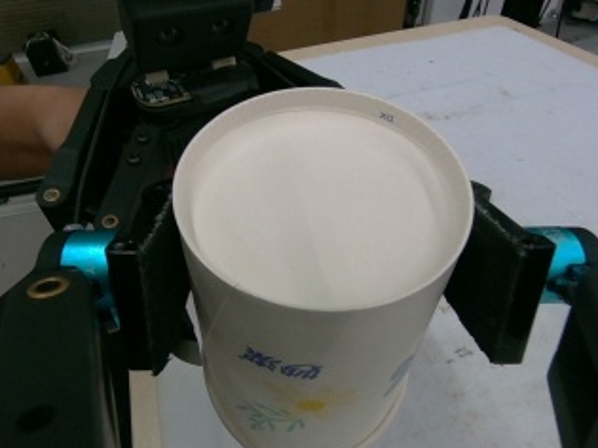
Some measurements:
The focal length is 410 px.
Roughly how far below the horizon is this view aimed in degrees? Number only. 43
